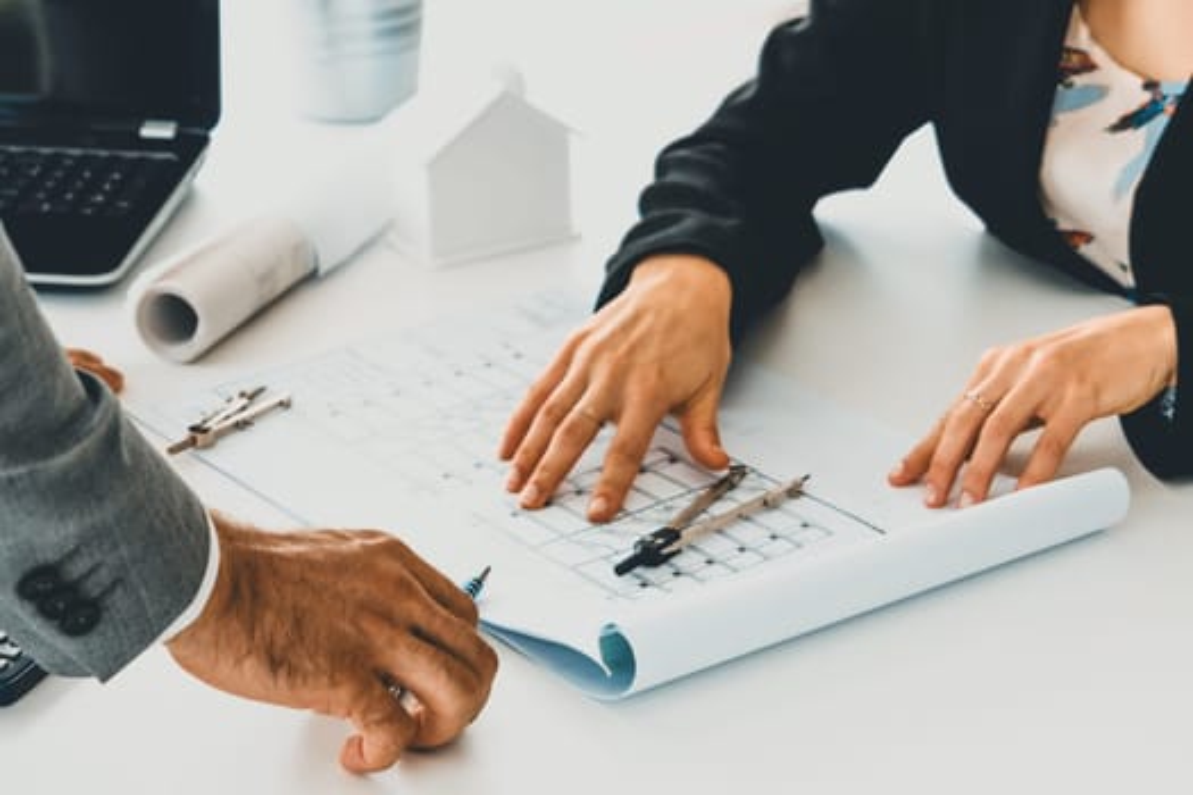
(1) Depth check: is the white shirt cuff in front of the rolled blueprint at 260,260 from the camera's point of view? (yes/no)
Solution: Yes.
(2) depth from camera for the pen
Answer in a sentence.
Solution: Relative to the camera, the pen sits at a depth of 1.41 m.
(3) Find which of the paper house model at 480,173 and the drawing compass at 714,523 lies farther from the camera. Answer in a sentence.
Solution: Between the paper house model at 480,173 and the drawing compass at 714,523, the greater distance from the camera belongs to the paper house model.
(4) Estimate depth: pixel 1073,248. Answer in a sentence.
Solution: The distance between the lens and pixel 1073,248 is 1.87 m.
